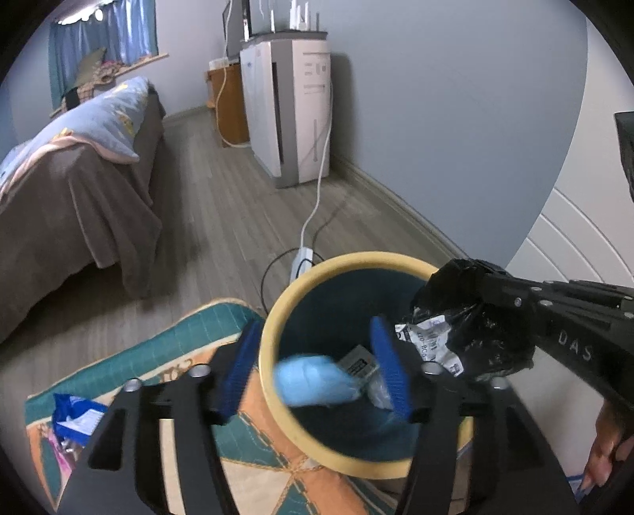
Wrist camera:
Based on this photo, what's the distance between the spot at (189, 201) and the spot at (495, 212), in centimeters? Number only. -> 105.2
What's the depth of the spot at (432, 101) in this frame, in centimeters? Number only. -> 46.2
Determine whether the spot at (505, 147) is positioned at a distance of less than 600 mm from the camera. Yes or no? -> Yes.
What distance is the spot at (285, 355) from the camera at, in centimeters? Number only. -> 24.9
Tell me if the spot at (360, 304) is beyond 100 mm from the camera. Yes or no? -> Yes.
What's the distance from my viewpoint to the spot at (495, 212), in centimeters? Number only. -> 44.4
